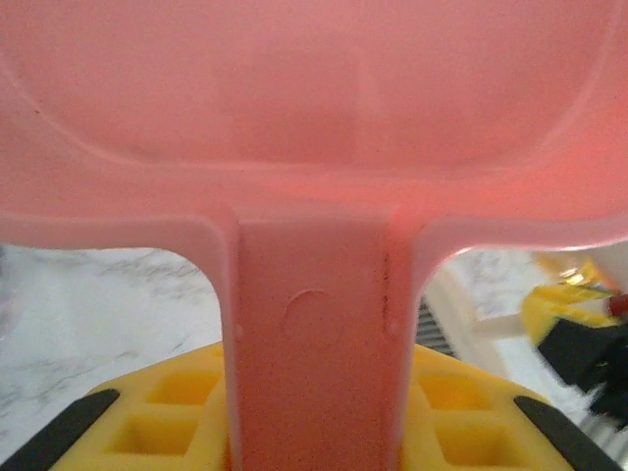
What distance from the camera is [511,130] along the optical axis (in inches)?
3.01

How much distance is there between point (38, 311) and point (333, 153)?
1.106ft

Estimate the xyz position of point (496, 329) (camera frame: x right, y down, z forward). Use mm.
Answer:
(167, 87, 347)

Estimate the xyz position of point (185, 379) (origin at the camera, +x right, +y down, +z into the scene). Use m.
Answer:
(-0.023, 0.026, 0.069)

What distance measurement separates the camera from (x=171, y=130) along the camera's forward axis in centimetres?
7.9

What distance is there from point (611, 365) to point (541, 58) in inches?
11.42

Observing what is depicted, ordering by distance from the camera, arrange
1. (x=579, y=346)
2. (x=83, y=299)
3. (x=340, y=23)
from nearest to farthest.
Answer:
(x=340, y=23) < (x=579, y=346) < (x=83, y=299)

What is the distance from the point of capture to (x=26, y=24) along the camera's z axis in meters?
0.073

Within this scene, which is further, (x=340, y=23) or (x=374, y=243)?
(x=340, y=23)

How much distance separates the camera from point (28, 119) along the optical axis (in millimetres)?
71

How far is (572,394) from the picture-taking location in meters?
0.587

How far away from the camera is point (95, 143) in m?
0.077

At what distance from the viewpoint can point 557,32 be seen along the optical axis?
7.3 centimetres

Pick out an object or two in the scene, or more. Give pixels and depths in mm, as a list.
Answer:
- pink dustpan [314,99]: 77 mm

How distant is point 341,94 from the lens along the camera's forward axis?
0.077 meters

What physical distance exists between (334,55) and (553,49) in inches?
1.68

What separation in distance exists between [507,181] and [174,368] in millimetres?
69

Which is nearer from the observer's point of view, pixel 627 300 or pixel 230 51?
pixel 230 51
